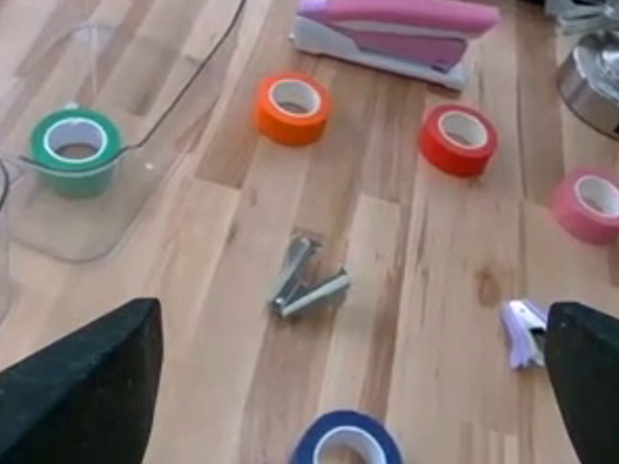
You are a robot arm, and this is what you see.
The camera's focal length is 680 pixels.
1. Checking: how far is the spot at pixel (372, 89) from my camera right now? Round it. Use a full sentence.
The camera sees the spot at pixel (372, 89) at a depth of 24 inches.
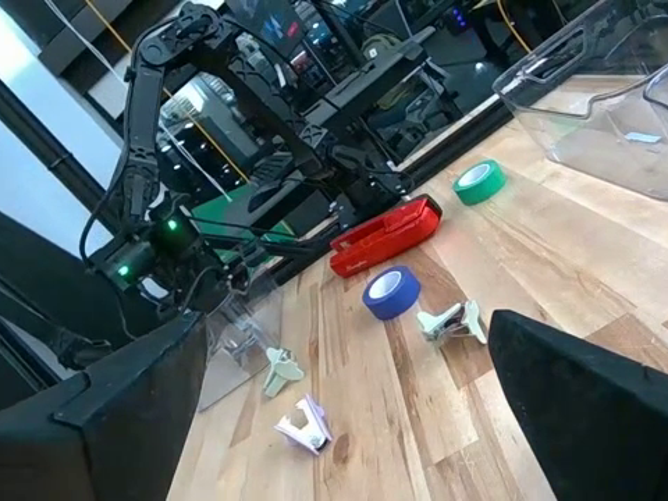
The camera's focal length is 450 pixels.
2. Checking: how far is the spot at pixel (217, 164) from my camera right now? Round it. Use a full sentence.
The camera sees the spot at pixel (217, 164) at a depth of 141 inches.
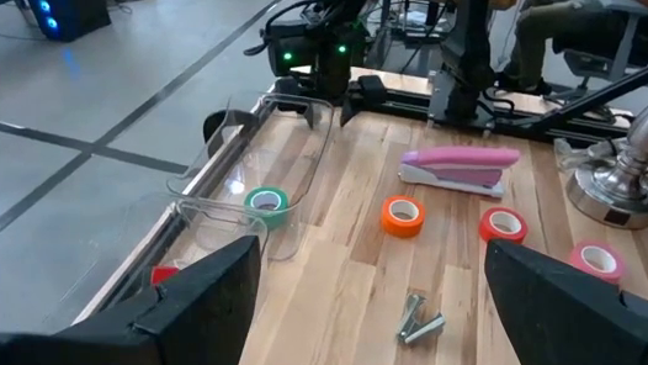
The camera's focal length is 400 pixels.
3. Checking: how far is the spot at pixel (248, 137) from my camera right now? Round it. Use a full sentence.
The camera sees the spot at pixel (248, 137) at a depth of 29 inches.
